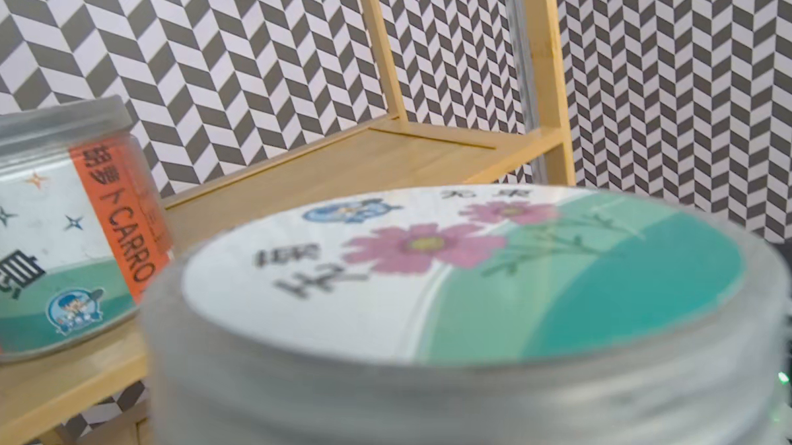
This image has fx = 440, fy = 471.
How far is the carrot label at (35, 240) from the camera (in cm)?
15.5
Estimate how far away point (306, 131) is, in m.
0.59
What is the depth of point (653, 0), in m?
0.74
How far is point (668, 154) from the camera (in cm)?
83.7
